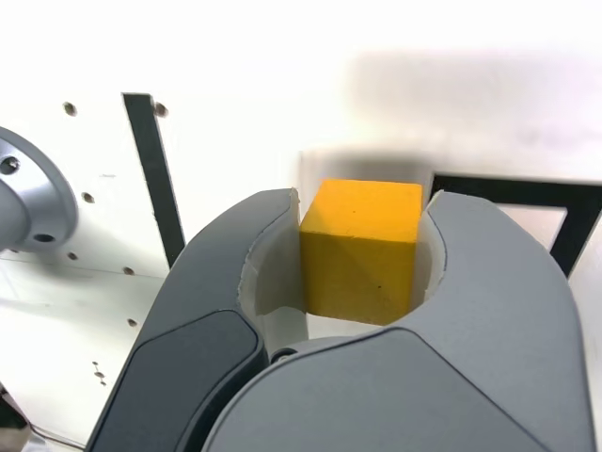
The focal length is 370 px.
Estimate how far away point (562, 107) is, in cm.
18.6
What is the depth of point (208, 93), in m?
0.215
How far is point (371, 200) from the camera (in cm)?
13.4
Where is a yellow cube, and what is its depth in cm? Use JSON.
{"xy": [360, 223], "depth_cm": 12.1}
